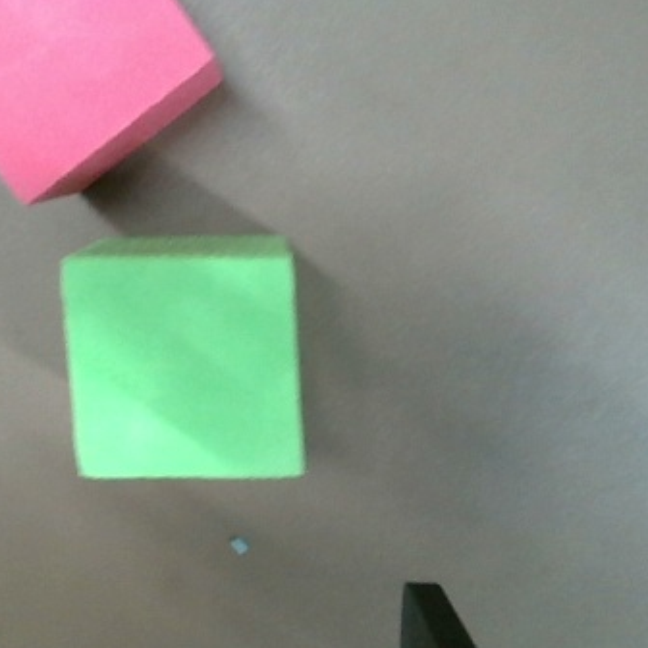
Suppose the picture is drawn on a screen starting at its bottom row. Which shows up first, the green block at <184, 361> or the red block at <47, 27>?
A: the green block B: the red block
A
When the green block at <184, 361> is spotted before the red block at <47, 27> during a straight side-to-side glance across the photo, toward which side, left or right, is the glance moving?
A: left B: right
A
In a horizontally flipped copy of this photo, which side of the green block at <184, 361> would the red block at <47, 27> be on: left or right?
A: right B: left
A
